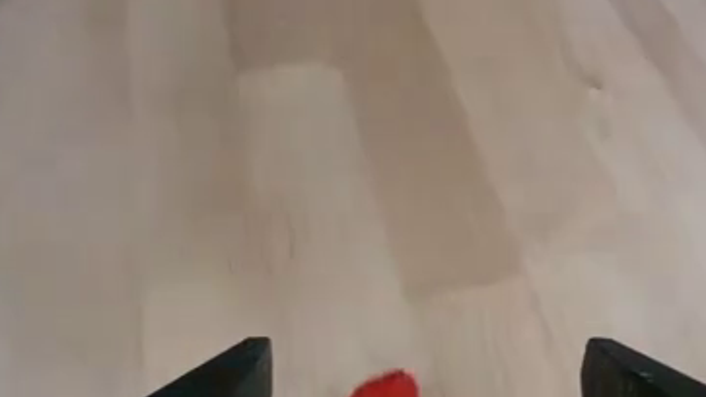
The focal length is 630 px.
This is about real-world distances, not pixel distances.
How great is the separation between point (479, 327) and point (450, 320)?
0.035ft

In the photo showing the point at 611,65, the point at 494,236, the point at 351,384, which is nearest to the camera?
the point at 351,384

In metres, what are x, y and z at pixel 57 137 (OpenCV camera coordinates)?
(-0.127, -0.026, 0.277)

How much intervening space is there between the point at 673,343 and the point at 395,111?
0.14 metres

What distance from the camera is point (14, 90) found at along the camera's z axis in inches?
11.58

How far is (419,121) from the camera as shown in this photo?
10.88 inches

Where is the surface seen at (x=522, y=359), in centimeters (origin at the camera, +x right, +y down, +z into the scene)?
(5.9, 5.6, 21.3)

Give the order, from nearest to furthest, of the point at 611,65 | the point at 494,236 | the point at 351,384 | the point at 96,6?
the point at 351,384
the point at 494,236
the point at 611,65
the point at 96,6

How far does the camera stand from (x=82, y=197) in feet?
0.85

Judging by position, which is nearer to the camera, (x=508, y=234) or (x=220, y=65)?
(x=508, y=234)

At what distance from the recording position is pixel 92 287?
23.5cm

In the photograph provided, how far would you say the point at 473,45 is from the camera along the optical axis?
0.30 metres

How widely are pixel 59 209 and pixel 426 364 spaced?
15.8 cm

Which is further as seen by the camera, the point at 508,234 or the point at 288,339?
the point at 508,234

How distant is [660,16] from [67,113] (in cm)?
28.2

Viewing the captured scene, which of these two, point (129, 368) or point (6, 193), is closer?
point (129, 368)

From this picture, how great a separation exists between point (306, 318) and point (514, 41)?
168 millimetres

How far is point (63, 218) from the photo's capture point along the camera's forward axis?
25.3cm

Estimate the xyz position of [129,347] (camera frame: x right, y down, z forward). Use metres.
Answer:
(-0.079, 0.053, 0.220)

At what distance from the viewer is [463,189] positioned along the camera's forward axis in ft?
0.83

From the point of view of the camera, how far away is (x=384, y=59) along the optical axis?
29.8 cm

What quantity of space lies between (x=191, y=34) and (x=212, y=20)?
0.01 m

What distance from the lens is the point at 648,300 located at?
0.22 meters
